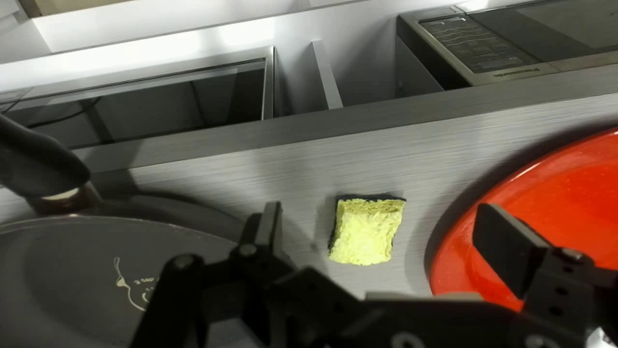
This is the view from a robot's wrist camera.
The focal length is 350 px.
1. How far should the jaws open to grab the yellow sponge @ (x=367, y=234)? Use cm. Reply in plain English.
It's about 5.0 cm across.
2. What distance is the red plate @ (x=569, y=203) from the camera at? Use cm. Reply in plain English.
The red plate @ (x=569, y=203) sits about 29.2 cm away.
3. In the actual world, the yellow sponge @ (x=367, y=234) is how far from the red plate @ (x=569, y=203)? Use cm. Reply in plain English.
Around 17.1 cm, point to point.
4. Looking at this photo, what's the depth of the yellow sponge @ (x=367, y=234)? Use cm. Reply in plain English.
Roughly 28.1 cm from the viewpoint.
